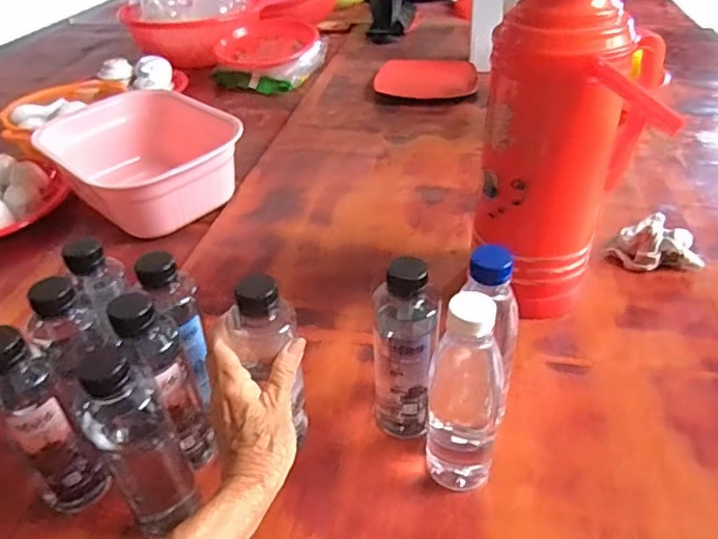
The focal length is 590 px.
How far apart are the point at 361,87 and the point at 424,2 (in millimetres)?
638

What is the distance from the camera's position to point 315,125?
1.095m

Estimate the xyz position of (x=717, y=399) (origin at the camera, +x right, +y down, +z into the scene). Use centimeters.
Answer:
(33.5, 12.1, 55.1)

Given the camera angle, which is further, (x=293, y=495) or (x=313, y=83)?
(x=313, y=83)

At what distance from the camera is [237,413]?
1.347ft

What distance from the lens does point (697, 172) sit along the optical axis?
0.884m

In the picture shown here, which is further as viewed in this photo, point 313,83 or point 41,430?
point 313,83

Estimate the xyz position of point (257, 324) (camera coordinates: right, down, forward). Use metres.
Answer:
(-0.077, 0.042, 0.447)

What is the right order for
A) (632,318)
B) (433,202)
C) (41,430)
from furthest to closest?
(433,202) → (632,318) → (41,430)

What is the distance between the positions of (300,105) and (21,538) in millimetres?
903

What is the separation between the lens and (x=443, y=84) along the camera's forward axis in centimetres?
115.0

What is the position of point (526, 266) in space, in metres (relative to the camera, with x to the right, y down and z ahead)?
(0.176, -0.003, 0.618)

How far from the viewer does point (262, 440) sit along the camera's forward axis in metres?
0.404

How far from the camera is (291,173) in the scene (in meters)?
0.943

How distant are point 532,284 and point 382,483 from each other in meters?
0.264

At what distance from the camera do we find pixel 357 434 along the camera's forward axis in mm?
543

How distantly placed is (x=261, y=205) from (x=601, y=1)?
52.5 cm

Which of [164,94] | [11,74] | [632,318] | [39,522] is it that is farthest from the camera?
[11,74]

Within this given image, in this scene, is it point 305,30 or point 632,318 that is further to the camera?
point 305,30

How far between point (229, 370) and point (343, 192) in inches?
20.04

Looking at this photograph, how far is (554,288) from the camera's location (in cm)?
63.8

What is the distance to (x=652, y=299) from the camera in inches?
26.34

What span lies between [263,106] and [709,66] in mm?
921
